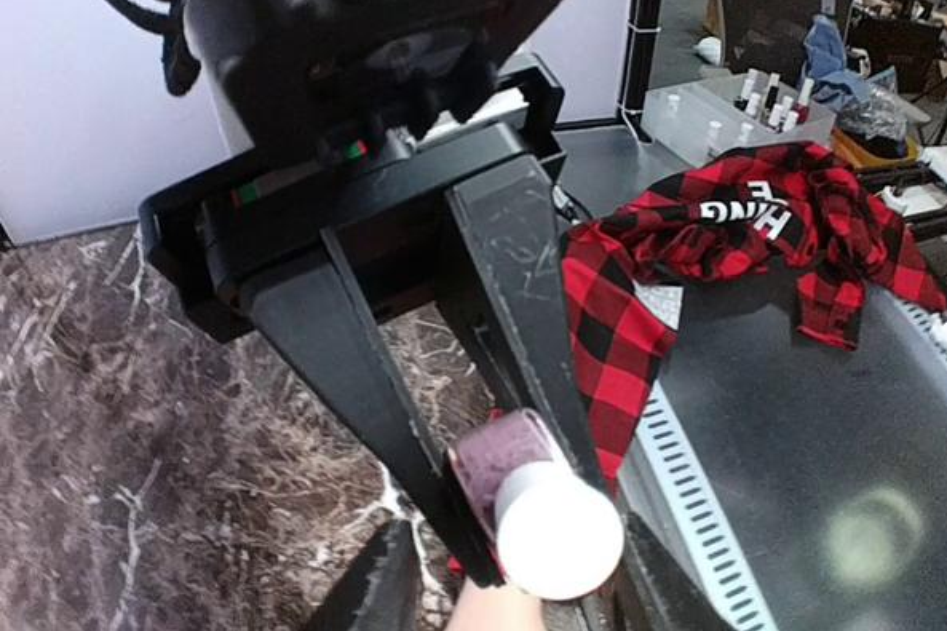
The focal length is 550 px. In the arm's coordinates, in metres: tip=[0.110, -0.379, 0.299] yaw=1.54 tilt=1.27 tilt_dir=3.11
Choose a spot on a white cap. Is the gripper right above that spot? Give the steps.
White cap: at (559, 527)
Where the gripper would land: (511, 542)
Gap right in the picture ≈ 0.005 m
Gap up in the picture ≈ -0.010 m, ignoring height (the point only appears above the landing spot because of the viewpoint)
Picture right, in the arm's axes = (cos(yaw), sin(yaw)) = (cos(1.54), sin(1.54)) = (0.031, 1.000)
Picture up, in the arm's axes = (-sin(yaw), cos(yaw)) = (-1.000, 0.031)
Move = gap right · picture right + gap up · picture up = 0.005 · (0.031, 1.000) + (-0.010) · (-1.000, 0.031) = (0.010, 0.005) m
Target = tip + move = (0.110, -0.379) + (0.010, 0.005) = (0.120, -0.374) m
Length of the move = √(0.010² + 0.005²) = 0.011 m
Lined up (within 0.02 m)? 0.011 < 0.02, so yes
